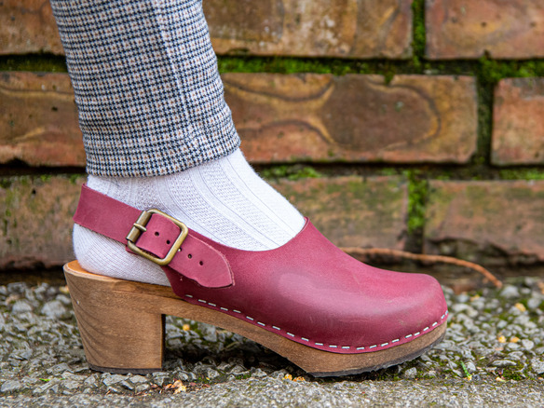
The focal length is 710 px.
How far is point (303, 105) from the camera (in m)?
0.603
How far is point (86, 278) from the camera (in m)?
0.445
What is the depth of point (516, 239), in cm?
64.4
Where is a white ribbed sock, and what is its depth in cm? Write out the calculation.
Position in the image: (197, 206)
Endpoints: (74, 238), (284, 198)
Span in the image = √((284 − 74)² + (238 − 198)²) = 214 px
Actual span ≈ 13.5 cm
Distance from the camera = focal length × actual span ÷ span in the image = 710 × 13.5 ÷ 214 = 44.8 cm
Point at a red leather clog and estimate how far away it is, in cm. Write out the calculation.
Position in the image: (249, 297)
Endpoints: (67, 275), (444, 322)
Span in the image = √((444 − 67)² + (322 − 275)²) = 380 px
Actual span ≈ 24.0 cm
Distance from the camera = focal length × actual span ÷ span in the image = 710 × 24.0 ÷ 380 = 44.8 cm
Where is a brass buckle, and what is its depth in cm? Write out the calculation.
Position in the image: (142, 228)
Endpoints: (126, 236), (183, 240)
Span in the image = √((183 − 126)² + (240 − 236)²) = 57 px
Actual span ≈ 3.5 cm
Distance from the camera = focal length × actual span ÷ span in the image = 710 × 3.5 ÷ 57 = 43.6 cm
